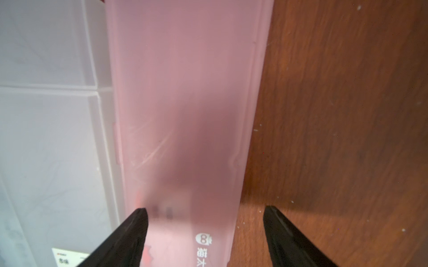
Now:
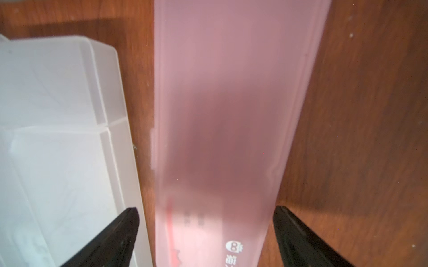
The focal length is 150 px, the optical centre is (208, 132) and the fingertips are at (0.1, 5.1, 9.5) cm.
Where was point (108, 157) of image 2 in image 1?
[96, 125]
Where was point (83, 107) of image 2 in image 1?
[70, 65]
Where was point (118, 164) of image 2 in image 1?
[108, 135]
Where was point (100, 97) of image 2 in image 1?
[89, 55]
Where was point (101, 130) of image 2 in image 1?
[90, 93]
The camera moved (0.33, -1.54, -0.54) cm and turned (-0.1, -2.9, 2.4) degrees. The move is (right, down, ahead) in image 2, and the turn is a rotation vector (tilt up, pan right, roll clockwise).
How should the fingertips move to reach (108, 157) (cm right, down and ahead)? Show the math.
Same point in image 1: (96, 125)
Lens distortion: small
Without the rotation = (96, 125) rotated by (0.1, 2.9, -2.4) degrees = (107, 129)
Parallax in y = 129 − 157 = -28 px
Pixels from centre = 129 − 132 = -3 px
Depth = (focal length × move down − pixels from centre × move ahead) ÷ parallax = (150 × (-1.54) − (-3) × (-0.54)) ÷ (-28) = (-231 − 1.62) ÷ (-28) = -232.62 ÷ (-28) = 8.3 cm
Right of the camera = (x − centre x) × depth ÷ focal length = (108 − 208) × 8.3 ÷ 150 = -5.5 cm
Down from the camera = (y − centre y) × depth ÷ focal length = (157 − 132) × 8.3 ÷ 150 = 1.4 cm
From the fingertips = (right, down, depth) − fingertips = (-5.5, 1.4, 8.3) − (0.1, 5.1, 9.5) = (-5.6, -3.7, -1.2) cm
Between the fingers? no
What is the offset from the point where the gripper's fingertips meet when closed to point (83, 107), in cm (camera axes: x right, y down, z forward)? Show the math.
Same point in image 1: (70, 65)
Lens distortion: small
Without the rotation = (70, 65) rotated by (0.1, 2.9, -2.4) degrees = (81, 73)
Parallax in y = 73 − 107 = -34 px
Pixels from centre = 73 − 132 = -59 px
Depth = (focal length × move down − pixels from centre × move ahead) ÷ parallax = (150 × (-1.54) − (-59) × (-0.54)) ÷ (-34) = (-231 − 31.86) ÷ (-34) = -262.86 ÷ (-34) = 7.7 cm
Right of the camera = (x − centre x) × depth ÷ focal length = (83 − 208) × 7.7 ÷ 150 = -6.4 cm
Down from the camera = (y − centre y) × depth ÷ focal length = (107 − 132) × 7.7 ÷ 150 = -1.3 cm
From the fingertips = (right, down, depth) − fingertips = (-6.4, -1.3, 7.7) − (0.1, 5.1, 9.5) = (-6.5, -6.4, -1.8) cm
Between the fingers? no
